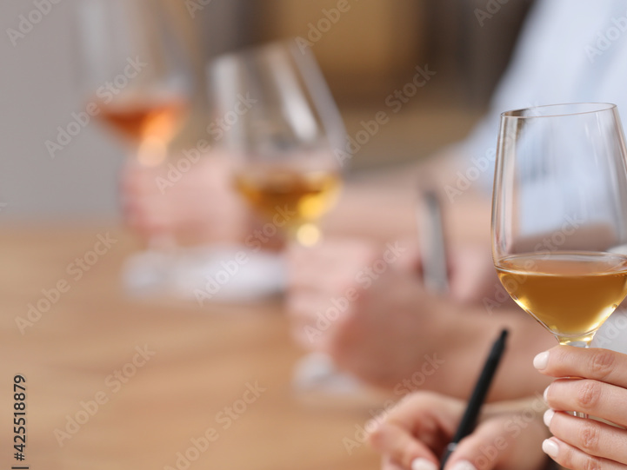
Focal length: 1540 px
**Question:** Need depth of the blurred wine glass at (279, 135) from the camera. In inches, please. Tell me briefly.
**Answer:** Maybe 45.4 in.

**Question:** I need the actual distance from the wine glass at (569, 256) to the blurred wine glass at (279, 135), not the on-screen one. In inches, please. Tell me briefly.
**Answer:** Roughly 20.4 in.

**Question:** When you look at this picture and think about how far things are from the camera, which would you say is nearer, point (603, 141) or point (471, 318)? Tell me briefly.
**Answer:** Point (603, 141) is in front.

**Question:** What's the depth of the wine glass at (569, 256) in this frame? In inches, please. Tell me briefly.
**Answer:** Estimated at 26.6 in.

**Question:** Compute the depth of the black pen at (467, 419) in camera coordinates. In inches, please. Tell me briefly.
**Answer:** I'd say 30.3 in.

